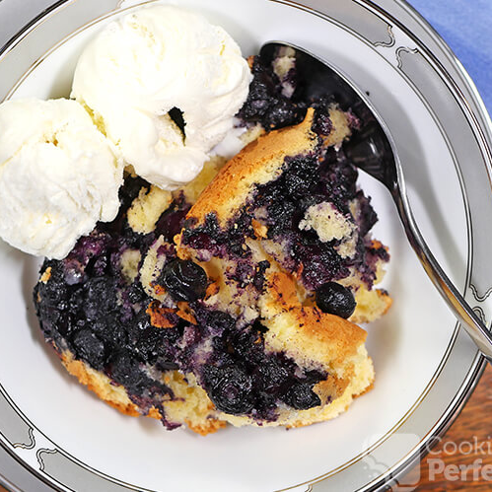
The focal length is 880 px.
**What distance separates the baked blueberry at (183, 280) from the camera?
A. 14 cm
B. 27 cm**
B

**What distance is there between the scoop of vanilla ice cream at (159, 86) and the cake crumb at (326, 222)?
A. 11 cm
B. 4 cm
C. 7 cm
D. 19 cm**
C

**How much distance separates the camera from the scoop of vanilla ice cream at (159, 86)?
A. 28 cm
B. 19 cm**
A

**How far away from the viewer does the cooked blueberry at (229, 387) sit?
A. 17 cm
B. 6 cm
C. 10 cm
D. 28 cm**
D

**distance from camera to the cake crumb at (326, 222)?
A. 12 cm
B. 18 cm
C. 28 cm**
C

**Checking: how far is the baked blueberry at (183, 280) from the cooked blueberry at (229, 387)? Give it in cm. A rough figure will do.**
4 cm.

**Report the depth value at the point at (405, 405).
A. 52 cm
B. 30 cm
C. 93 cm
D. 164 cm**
B

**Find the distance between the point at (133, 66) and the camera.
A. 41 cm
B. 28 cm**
B

